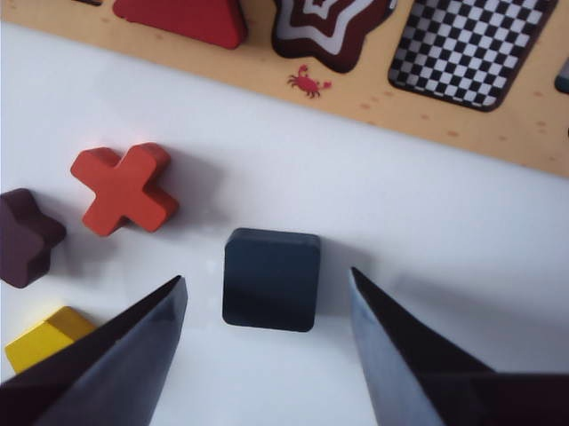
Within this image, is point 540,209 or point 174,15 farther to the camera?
point 540,209

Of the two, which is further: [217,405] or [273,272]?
[217,405]

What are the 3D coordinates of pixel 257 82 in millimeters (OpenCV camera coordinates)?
(-10, -39, 124)

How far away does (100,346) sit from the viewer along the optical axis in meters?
0.07

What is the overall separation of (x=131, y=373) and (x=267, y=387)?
9.3 centimetres

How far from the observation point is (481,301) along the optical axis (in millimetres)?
147

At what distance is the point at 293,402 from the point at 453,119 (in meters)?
0.12

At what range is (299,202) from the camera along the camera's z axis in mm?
140

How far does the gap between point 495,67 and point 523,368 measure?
0.11 metres

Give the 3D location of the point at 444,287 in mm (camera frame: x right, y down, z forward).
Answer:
(56, 28, 146)

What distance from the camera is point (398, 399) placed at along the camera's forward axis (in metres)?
0.07

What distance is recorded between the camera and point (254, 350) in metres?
0.16

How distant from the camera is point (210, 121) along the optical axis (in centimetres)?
13.3

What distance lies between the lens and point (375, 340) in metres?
0.09

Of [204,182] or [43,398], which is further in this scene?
[204,182]

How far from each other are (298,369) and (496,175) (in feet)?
0.33

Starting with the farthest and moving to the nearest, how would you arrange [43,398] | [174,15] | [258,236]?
[258,236] > [174,15] > [43,398]

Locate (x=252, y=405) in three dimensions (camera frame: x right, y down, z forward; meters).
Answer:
(-0.015, 0.079, 0.166)

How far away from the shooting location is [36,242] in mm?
138

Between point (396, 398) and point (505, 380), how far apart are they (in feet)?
0.10

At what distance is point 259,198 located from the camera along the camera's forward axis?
140mm

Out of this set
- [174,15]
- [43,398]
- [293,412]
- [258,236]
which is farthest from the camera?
[293,412]

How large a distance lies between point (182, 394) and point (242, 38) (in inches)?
5.47
